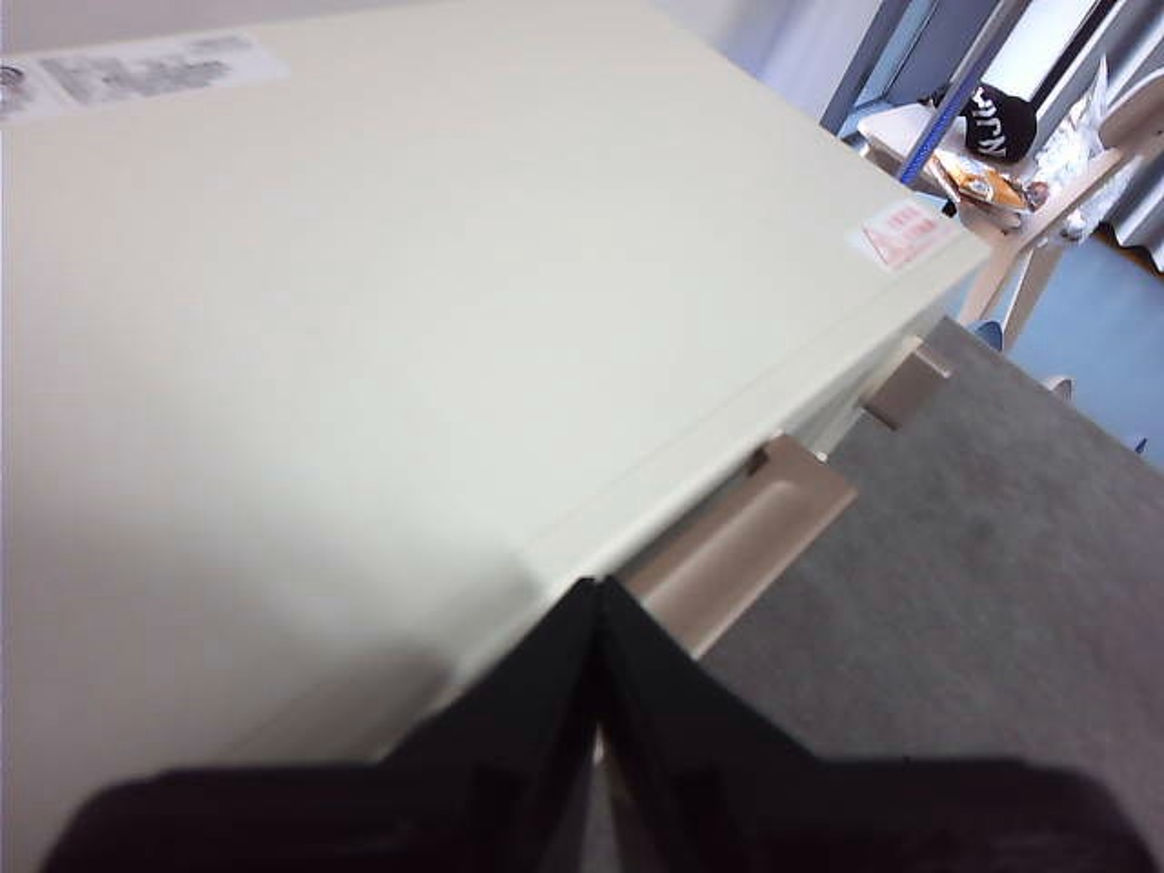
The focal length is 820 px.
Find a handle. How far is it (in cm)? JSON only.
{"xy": [710, 573], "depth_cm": 18.9}
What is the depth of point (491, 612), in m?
0.156
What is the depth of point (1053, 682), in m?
0.457
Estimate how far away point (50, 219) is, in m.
0.194
